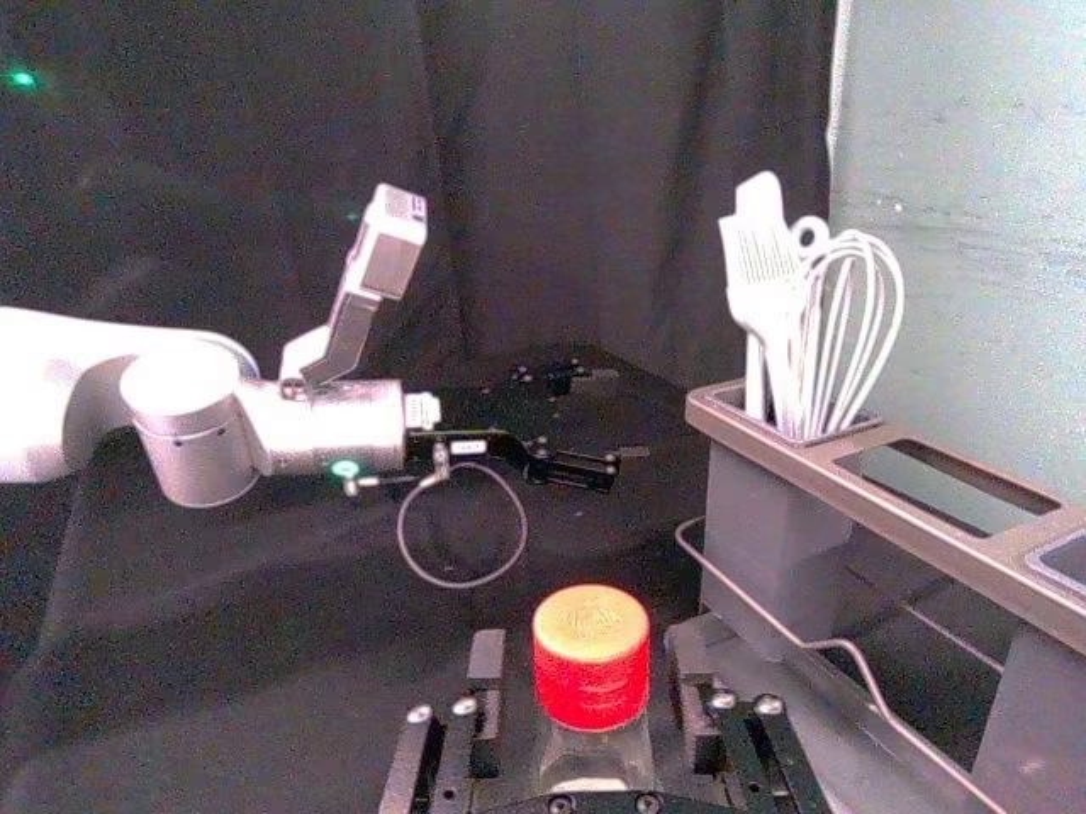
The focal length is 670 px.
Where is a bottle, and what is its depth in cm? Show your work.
Position in the image: (589, 628)
Edge pixels: (537, 690), (649, 686)
Size in the image = √((649 − 537)² + (690 − 686)²) = 112 px
True size ≈ 2.8 cm
Depth = focal length × true size / size in the image = 670 × 2.8 / 112 = 16.7 cm
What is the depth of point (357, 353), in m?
0.361
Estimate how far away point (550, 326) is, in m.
0.898
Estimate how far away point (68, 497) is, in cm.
74.6
